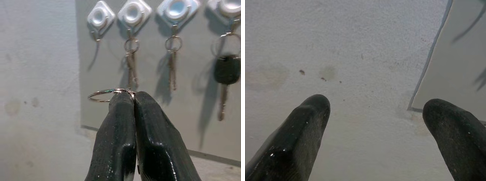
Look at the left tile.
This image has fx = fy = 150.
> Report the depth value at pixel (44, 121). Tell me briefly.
I'd estimate 37.8 centimetres.
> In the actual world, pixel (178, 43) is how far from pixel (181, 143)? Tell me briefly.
approx 17.4 centimetres
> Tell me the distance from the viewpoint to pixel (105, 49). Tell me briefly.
Roughly 25.9 centimetres.
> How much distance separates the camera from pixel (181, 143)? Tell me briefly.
It's about 6.2 centimetres away.
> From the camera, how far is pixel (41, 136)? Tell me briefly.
The camera is 39.3 centimetres from pixel (41, 136).
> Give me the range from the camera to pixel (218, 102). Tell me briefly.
19.6 centimetres.
